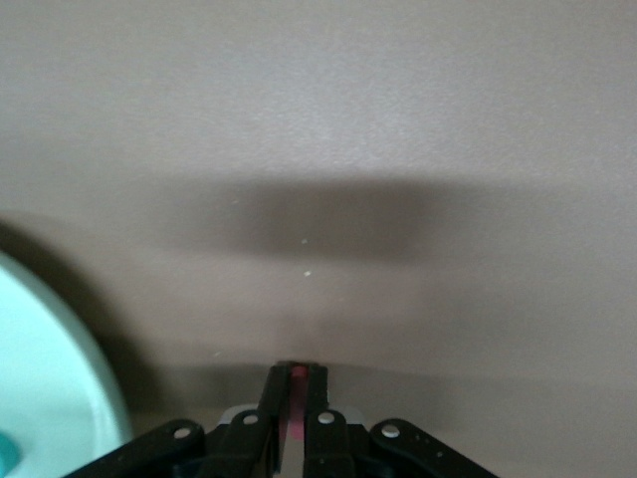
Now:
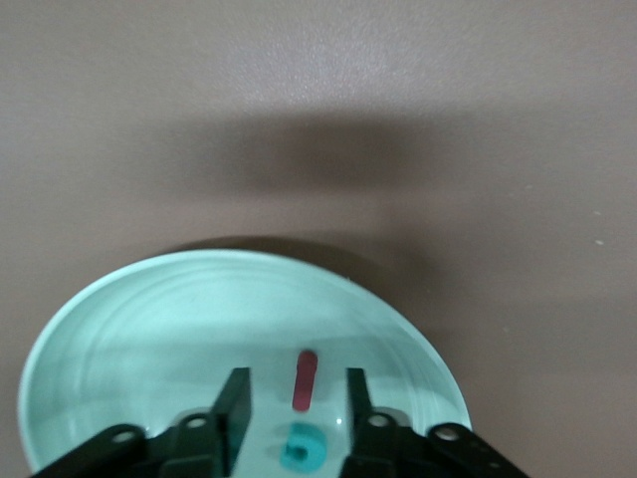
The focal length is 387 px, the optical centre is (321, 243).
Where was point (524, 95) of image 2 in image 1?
[222, 109]
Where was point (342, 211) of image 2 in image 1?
[46, 198]
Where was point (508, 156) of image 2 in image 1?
[208, 169]
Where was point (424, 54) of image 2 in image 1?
[128, 53]
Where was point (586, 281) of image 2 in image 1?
[292, 315]
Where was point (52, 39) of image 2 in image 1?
out of view
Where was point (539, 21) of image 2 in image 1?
[235, 41]
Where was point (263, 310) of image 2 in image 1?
out of view
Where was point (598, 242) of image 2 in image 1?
[302, 275]
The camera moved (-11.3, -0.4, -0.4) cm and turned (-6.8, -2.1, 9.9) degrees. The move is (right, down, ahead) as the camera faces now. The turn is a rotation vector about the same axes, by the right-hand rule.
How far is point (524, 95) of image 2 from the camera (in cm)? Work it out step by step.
In image 1: (222, 109)
Lens distortion: small
With the camera's turn undone = (222, 109) rotated by (6.8, 2.1, -9.9) degrees = (206, 76)
Disparity in x = 206 - 524 = -318 px
Pixels from centre = 206 - 321 = -115 px
Depth = (focal length * move right - pixels from centre * move ahead) / disparity = (387 * (-11.3) - (-115) * (-0.4)) / (-318) = (-4373.1 - 46) / (-318) = -4419.1 / (-318) = 13.9 cm
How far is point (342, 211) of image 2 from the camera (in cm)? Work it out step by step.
In image 1: (46, 198)
Lens distortion: small
With the camera's turn undone = (46, 198) rotated by (6.8, 2.1, -9.9) degrees = (56, 199)
Disparity in x = 56 - 342 = -286 px
Pixels from centre = 56 - 321 = -265 px
Depth = (focal length * move right - pixels from centre * move ahead) / disparity = (387 * (-11.3) - (-265) * (-0.4)) / (-286) = (-4373.1 - 106) / (-286) = -4479.1 / (-286) = 15.7 cm
